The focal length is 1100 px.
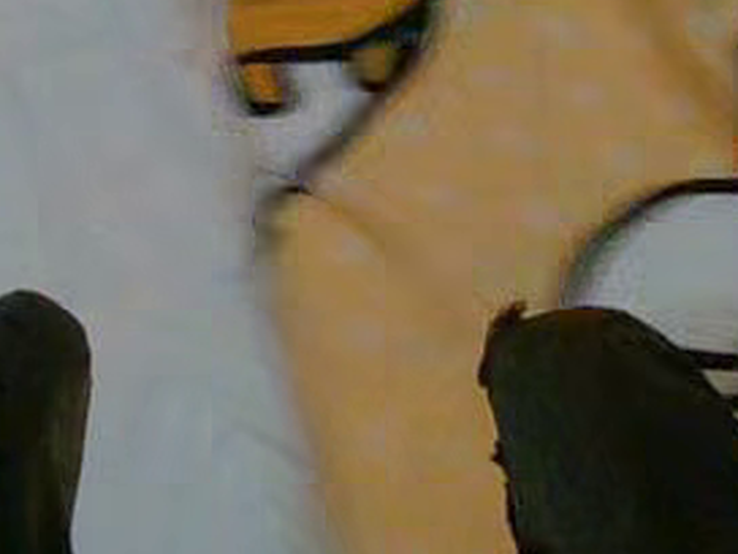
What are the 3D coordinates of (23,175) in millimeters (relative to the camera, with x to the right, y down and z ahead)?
(-102, -30, 310)

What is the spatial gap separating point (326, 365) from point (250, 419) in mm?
23

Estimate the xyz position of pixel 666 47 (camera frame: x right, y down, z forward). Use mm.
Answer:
(80, -63, 312)

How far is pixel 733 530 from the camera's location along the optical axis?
7.1cm

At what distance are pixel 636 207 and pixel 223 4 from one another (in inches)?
6.20

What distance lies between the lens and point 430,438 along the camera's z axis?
9.59 inches

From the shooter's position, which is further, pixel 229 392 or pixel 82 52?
pixel 82 52

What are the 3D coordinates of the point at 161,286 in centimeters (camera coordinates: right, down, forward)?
(-5.5, 0.2, 28.4)

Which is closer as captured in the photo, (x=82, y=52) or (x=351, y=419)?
(x=351, y=419)

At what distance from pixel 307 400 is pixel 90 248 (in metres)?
0.079

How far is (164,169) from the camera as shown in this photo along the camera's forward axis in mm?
310

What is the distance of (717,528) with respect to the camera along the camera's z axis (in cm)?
7.2

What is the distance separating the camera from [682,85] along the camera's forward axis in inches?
11.95

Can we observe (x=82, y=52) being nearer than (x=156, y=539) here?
No

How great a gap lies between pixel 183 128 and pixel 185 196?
2.8 centimetres

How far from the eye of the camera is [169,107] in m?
0.328

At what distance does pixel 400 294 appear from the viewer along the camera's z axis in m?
0.265

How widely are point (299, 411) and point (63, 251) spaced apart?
0.083 metres

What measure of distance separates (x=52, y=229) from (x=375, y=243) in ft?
0.302

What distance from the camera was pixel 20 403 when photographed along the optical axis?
0.082 meters

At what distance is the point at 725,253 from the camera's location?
264 mm
